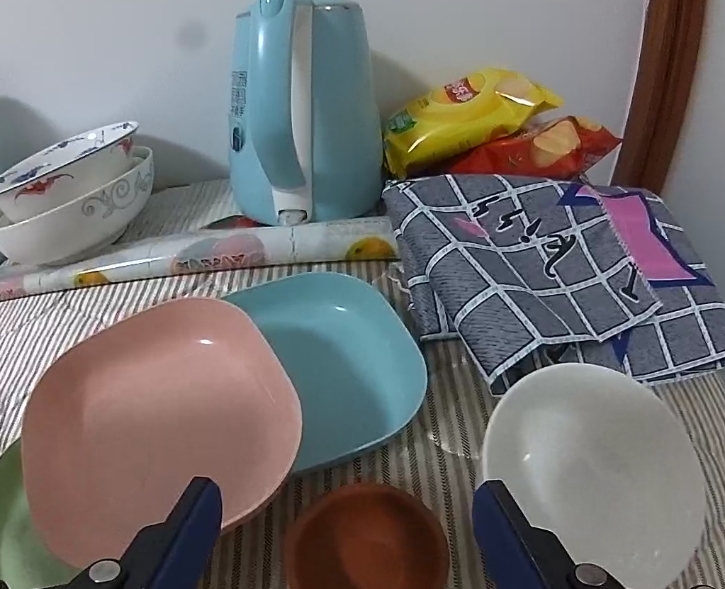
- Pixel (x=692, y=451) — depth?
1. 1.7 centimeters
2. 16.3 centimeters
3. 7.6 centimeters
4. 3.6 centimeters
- 2. 16.3 centimeters
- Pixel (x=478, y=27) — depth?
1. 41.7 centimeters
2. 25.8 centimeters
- 1. 41.7 centimeters
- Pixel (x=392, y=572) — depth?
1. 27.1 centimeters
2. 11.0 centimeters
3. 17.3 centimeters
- 3. 17.3 centimeters
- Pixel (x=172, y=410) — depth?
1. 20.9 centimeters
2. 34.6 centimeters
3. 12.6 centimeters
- 1. 20.9 centimeters
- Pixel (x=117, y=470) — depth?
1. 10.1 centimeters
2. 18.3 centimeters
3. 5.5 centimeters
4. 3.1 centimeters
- 2. 18.3 centimeters
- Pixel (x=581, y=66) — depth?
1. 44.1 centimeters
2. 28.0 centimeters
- 1. 44.1 centimeters
